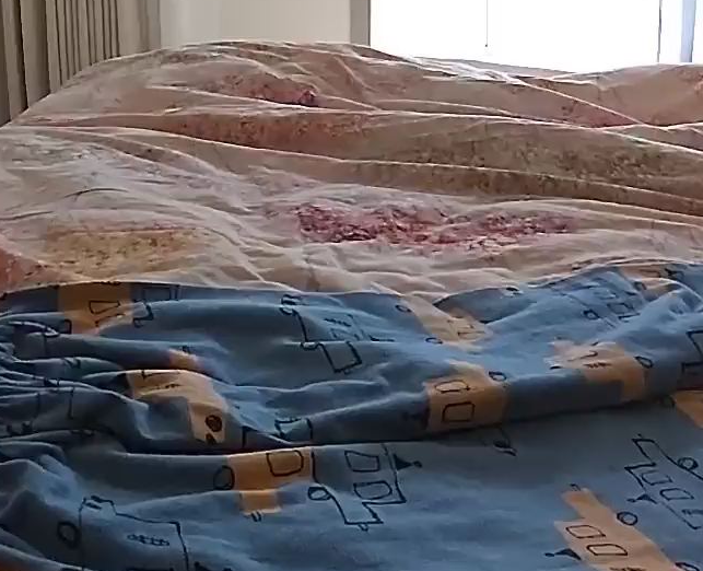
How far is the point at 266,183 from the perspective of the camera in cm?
81.1

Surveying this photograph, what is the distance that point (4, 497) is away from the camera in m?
0.26

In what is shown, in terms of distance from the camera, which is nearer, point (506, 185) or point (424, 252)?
point (424, 252)

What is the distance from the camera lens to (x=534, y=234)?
2.296ft

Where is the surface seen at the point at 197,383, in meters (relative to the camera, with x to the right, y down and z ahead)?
(-0.069, 0.044, 0.360)

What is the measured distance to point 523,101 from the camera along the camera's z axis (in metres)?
1.23

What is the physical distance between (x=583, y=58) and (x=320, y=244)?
317.2cm

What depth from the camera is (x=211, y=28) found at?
9.066 ft

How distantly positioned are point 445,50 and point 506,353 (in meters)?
3.12

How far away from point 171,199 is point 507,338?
1.086ft

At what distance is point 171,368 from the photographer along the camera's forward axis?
1.269 feet

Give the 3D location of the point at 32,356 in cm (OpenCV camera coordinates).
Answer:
(-15.0, 3.2, 36.3)

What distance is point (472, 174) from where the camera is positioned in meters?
0.83

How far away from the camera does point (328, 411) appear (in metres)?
0.37

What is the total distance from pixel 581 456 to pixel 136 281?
0.28 meters

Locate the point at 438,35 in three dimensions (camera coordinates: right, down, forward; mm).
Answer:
(411, -1076, 3401)

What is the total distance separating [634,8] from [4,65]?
8.752 ft

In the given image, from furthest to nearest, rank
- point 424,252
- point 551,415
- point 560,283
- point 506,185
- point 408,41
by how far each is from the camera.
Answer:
point 408,41, point 506,185, point 424,252, point 560,283, point 551,415

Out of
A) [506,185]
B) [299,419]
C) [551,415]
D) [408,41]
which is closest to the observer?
[299,419]

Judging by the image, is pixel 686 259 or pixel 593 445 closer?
pixel 593 445

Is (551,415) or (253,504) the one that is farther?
(551,415)

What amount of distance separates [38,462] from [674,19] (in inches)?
143.63

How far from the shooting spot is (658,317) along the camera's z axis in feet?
1.56
